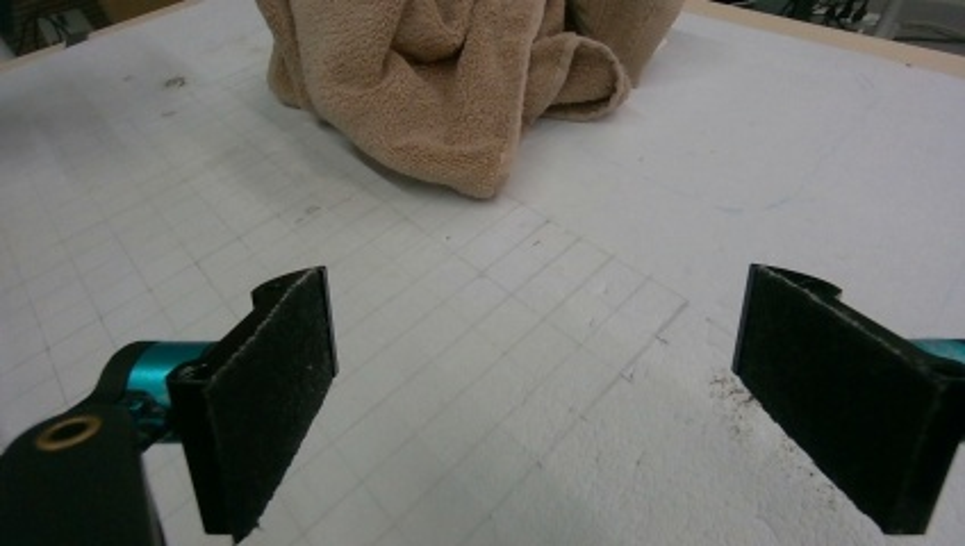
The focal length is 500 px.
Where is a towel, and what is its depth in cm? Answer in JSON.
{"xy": [456, 78], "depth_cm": 27.8}
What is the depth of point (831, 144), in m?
0.274
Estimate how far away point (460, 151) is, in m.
0.259
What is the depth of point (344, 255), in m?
0.247
